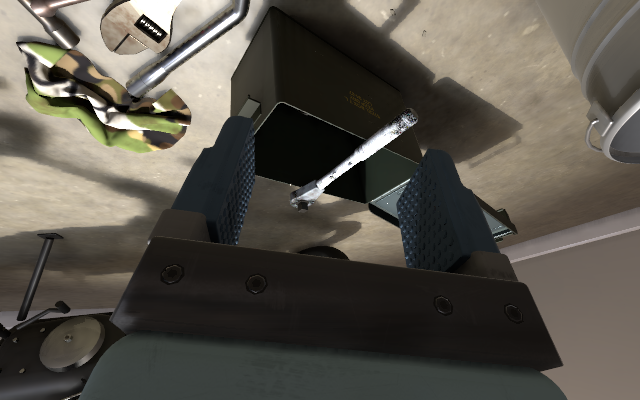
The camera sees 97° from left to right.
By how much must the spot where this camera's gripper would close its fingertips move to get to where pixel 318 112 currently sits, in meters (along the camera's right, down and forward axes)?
(-0.008, -0.086, 0.199)

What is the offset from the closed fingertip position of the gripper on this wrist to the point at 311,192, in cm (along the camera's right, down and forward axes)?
(-2.0, 0.4, 31.7)

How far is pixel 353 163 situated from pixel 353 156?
11 mm

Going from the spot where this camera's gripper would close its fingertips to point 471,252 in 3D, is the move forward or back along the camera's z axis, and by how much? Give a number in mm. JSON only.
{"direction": "back", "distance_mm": 44}

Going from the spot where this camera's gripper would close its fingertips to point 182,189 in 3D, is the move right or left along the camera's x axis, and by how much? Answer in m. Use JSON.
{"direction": "left", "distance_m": 0.047}

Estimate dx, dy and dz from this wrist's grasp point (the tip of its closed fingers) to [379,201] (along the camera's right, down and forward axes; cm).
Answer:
(11.0, 1.8, 42.3)

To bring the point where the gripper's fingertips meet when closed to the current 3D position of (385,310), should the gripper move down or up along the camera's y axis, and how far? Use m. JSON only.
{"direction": "down", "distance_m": 0.040}

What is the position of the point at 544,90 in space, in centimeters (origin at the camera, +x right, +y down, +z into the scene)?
(46.5, -22.7, 58.4)

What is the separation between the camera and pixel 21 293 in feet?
4.571

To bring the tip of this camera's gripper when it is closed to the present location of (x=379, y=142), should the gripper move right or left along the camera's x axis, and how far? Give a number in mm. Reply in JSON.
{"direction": "right", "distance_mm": 68}

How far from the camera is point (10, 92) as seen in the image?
43.9 centimetres

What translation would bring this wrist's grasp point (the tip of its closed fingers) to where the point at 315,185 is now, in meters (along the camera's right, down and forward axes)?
(-0.014, -0.007, 0.308)

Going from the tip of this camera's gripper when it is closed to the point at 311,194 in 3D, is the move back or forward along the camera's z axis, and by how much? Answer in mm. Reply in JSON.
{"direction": "forward", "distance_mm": 323}

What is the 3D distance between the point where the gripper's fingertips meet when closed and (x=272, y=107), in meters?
0.203

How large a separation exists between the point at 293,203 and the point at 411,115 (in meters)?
0.237

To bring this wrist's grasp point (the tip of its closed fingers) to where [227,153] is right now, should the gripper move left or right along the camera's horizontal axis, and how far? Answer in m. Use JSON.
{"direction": "left", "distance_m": 0.038}

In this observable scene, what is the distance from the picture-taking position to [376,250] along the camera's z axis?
1511 millimetres

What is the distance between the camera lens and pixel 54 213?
770mm

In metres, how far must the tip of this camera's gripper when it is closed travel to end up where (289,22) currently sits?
0.340
